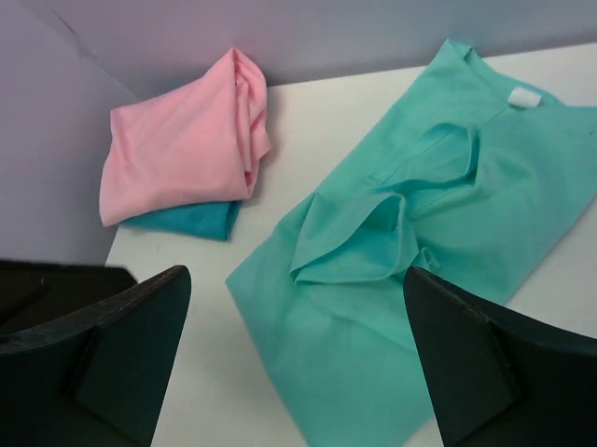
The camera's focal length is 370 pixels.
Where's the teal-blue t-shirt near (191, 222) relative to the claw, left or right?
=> left
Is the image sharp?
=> No, it looks somewhat soft and blurry, though the main items are still easy to make out.
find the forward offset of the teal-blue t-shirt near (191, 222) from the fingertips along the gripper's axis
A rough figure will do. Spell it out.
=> twenty centimetres
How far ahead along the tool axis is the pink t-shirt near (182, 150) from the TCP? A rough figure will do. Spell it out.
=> twenty-seven centimetres
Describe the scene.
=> A crumpled teal garment with a small white tag lies spread on a white surface. To its left, a folded pink cloth sits on top of a folded darker teal one, against a grey backdrop. Dark gripper parts reach in from the bottom of the view.
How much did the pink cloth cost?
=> I can't tell its price from the photo.
